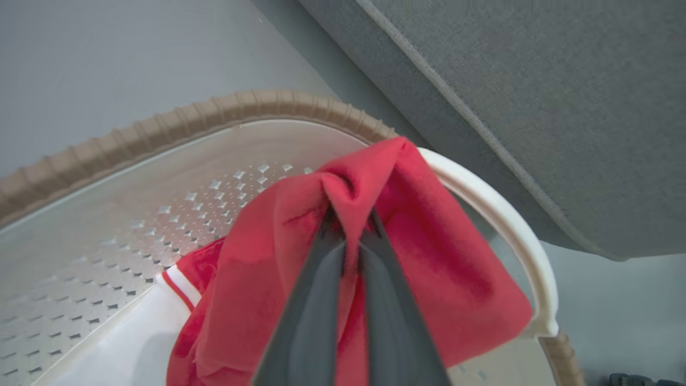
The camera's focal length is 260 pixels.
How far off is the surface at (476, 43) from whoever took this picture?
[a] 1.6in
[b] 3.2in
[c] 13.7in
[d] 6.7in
[d]
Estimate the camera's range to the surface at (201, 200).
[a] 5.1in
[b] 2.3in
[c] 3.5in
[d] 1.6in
[a]
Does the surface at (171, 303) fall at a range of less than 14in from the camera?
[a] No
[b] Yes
[b]
